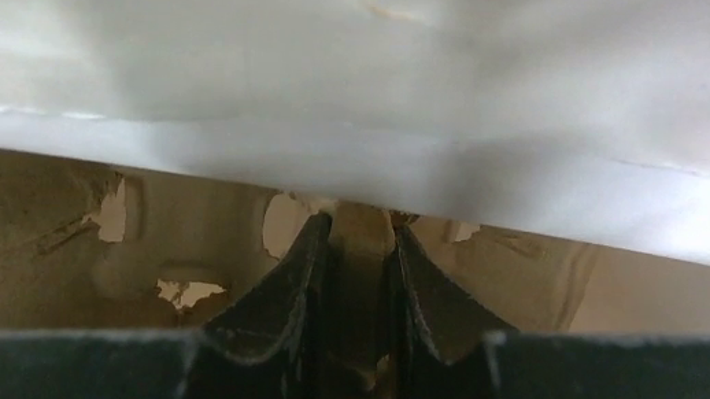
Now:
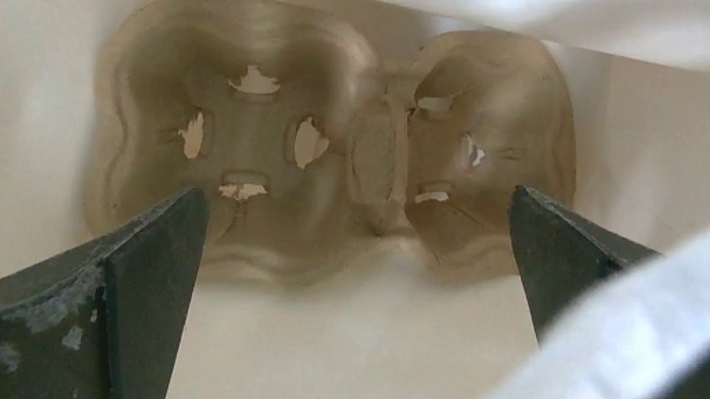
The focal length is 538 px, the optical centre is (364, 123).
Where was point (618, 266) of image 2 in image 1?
on the gripper
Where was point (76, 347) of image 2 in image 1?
on the gripper
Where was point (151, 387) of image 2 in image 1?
on the gripper
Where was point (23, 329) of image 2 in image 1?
on the gripper
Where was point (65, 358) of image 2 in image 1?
on the gripper
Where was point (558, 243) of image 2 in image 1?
on the gripper
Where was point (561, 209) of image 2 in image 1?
on the gripper
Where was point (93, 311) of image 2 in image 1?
on the gripper
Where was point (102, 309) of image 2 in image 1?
on the gripper
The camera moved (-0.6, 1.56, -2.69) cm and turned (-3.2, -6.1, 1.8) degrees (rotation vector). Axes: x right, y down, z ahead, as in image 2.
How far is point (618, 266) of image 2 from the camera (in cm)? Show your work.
In image 1: it moves with the camera, so can't triangulate
Depth by eye ≈ 8.9 cm
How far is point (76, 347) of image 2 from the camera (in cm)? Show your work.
In image 1: it moves with the camera, so can't triangulate
Depth by eye ≈ 8.1 cm
